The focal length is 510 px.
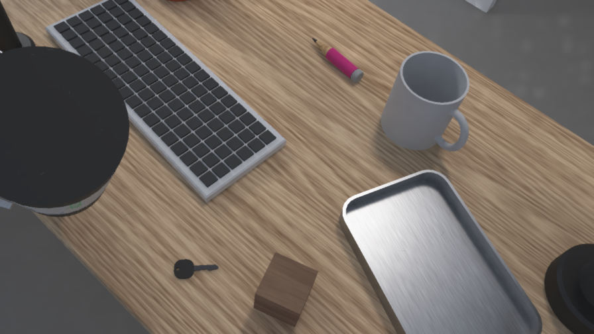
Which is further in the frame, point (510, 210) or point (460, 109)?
point (460, 109)

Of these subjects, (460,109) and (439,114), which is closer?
(439,114)

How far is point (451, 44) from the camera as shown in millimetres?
1735

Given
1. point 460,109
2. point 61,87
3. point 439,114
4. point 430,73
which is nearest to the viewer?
point 61,87

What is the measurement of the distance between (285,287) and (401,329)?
13.3 centimetres

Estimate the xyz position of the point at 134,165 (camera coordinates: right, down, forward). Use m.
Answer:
(-0.199, -0.002, 0.626)

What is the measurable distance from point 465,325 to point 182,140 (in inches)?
15.57

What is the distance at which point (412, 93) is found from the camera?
23.83 inches

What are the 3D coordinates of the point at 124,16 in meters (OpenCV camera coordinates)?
(-0.249, -0.218, 0.734)

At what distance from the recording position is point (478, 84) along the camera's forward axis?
2.490ft

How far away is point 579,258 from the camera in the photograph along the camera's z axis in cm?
58.2

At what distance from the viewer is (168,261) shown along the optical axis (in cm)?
56.6

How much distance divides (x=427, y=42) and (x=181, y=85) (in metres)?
0.386

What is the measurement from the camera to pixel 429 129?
64.3 centimetres

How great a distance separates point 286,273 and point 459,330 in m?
0.204

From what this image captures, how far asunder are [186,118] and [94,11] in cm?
23.6

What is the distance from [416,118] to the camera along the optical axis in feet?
2.065

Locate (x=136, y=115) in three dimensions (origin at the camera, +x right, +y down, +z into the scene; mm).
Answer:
(-204, -65, 648)

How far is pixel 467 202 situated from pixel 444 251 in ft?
0.267

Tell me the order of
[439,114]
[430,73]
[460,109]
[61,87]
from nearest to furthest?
1. [61,87]
2. [439,114]
3. [430,73]
4. [460,109]

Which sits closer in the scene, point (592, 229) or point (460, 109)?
point (592, 229)

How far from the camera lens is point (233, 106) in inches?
26.31

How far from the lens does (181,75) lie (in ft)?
2.255
